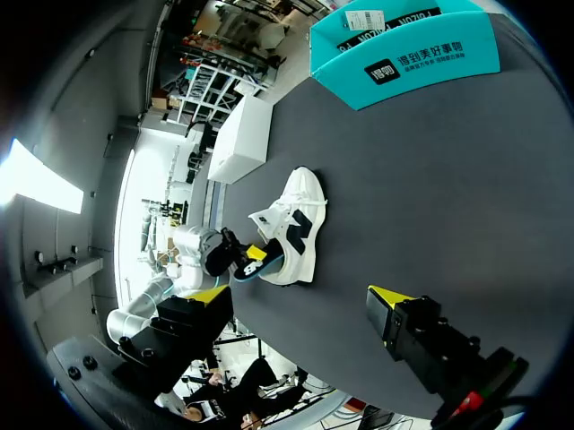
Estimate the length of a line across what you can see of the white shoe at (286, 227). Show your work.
Actual span ≈ 14.7 cm
Edge pixels: (259, 232), (324, 221)
Span in pixels = √((324 − 259)² + (232 − 221)²) = 66 px
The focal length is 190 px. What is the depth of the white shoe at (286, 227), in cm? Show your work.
Distance from the camera = focal length × actual span / span in pixels = 190 × 14.7 / 66 = 42.3 cm
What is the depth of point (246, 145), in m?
0.639
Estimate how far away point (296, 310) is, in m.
0.475
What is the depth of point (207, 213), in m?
1.392
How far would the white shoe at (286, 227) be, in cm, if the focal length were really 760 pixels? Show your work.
Distance from the camera = focal length × actual span / span in pixels = 760 × 14.7 / 66 = 169.3 cm
